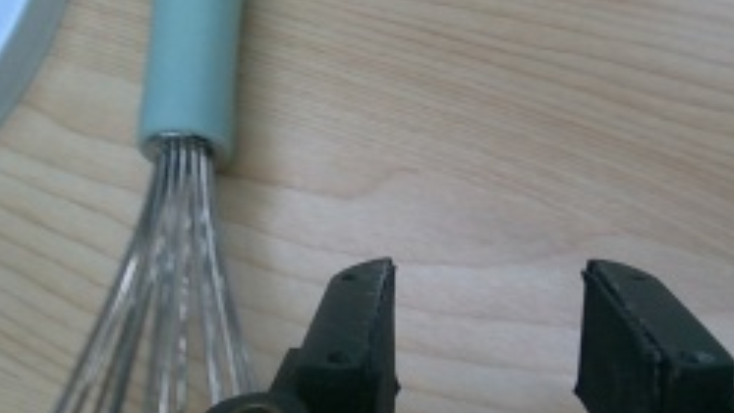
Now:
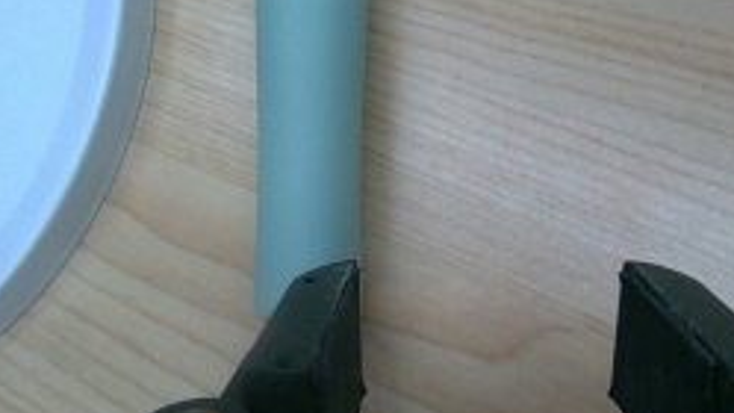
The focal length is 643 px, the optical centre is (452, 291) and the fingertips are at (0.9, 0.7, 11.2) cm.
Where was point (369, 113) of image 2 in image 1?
[249, 21]
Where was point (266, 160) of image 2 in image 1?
[155, 44]
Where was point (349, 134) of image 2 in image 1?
[229, 20]
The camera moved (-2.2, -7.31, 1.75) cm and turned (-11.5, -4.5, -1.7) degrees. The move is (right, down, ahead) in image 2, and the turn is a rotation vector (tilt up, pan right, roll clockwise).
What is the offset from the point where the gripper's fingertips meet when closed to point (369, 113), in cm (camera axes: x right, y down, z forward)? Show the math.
Same point in image 1: (249, 21)
Lens distortion: small
Without the rotation = (249, 21) rotated by (11.5, 4.5, 1.7) degrees = (294, -145)
Shift in y = -145 - 113 = -258 px
Pixels from centre = -145 - 291 = -436 px
Depth = (focal length × move down - pixels from centre × move ahead) / shift = (643 × (-7.31) - (-436) × 1.75) / (-258) = (-4700.33 - (-763)) / (-258) = -3937.33 / (-258) = 15.3 cm
Right of the camera = (x - centre x) × depth / focal length = (369 - 452) × 15.3 / 643 = -2.0 cm
Down from the camera = (y - centre y) × depth / focal length = (113 - 291) × 15.3 / 643 = -4.2 cm
Offset = (right, down, depth) - fingertips = (-2.0, -4.2, 15.3) - (0.9, 0.7, 11.2) = (-2.9, -4.9, 4.1) cm
If I closed now, would that point be between the fingertips? no
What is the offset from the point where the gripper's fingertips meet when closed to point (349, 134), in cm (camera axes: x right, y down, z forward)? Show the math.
Same point in image 1: (229, 20)
Lens distortion: small
Without the rotation = (229, 20) rotated by (11.5, 4.5, 1.7) degrees = (273, -146)
Shift in y = -146 - 134 = -280 px
Pixels from centre = -146 - 291 = -437 px
Depth = (focal length × move down - pixels from centre × move ahead) / shift = (643 × (-7.31) - (-437) × 1.75) / (-280) = (-4700.33 - (-764.75)) / (-280) = -3935.58 / (-280) = 14.1 cm
Right of the camera = (x - centre x) × depth / focal length = (349 - 452) × 14.1 / 643 = -2.3 cm
Down from the camera = (y - centre y) × depth / focal length = (134 - 291) × 14.1 / 643 = -3.4 cm
Offset = (right, down, depth) - fingertips = (-2.3, -3.4, 14.1) - (0.9, 0.7, 11.2) = (-3.2, -4.1, 2.9) cm
If I closed now, would that point be between the fingertips? no
